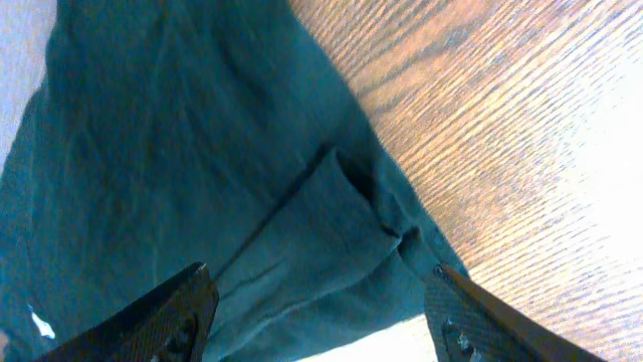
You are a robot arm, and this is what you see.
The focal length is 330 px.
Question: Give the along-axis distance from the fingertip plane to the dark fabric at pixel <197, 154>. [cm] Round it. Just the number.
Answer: 11

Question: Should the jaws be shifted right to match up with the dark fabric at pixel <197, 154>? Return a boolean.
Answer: false

